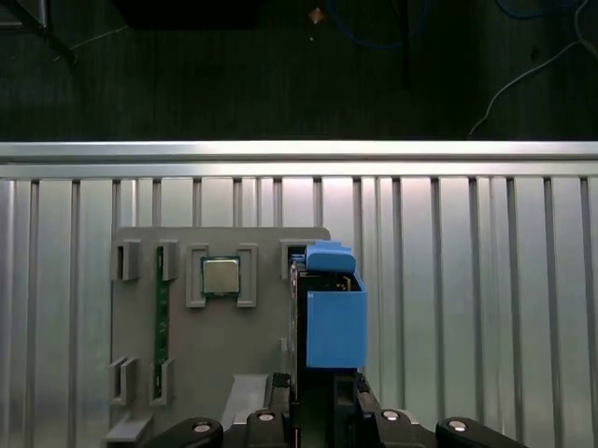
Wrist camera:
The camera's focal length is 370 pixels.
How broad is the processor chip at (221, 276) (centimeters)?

3.4 cm or so.

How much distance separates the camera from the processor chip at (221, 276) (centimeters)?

34.0 cm, roughly.

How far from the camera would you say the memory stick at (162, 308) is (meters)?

I'd say 0.334 m.

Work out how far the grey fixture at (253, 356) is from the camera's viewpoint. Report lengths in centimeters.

35.0 cm from the camera.

